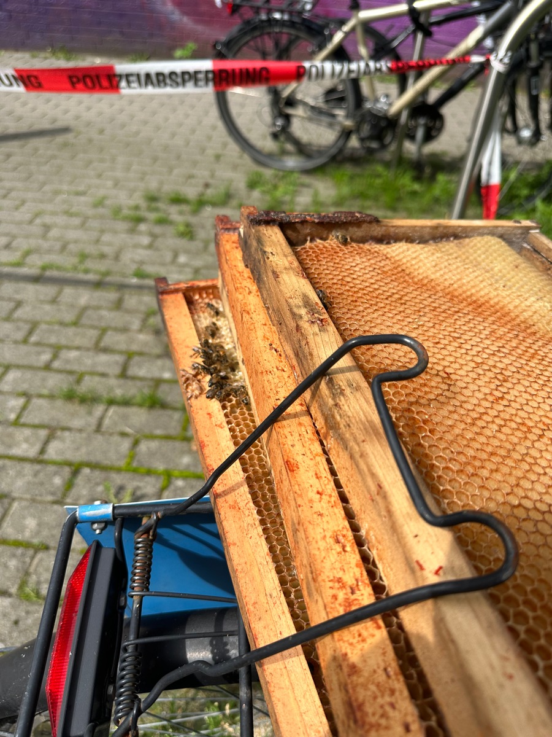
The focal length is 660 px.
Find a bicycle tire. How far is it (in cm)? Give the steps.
Location: (308, 97)
Edge pixels: (279, 19), (299, 169)
Span in pixels = sqrt((299 - 279)**2 + (169 - 19)**2) = 151 px
Real span ~ 68.0 cm
Distance = focal length * real span / span in pixels = 660 * 68.0 / 151 = 297.2 cm
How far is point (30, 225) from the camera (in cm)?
253.3
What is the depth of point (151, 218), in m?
2.654
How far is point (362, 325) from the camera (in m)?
1.095
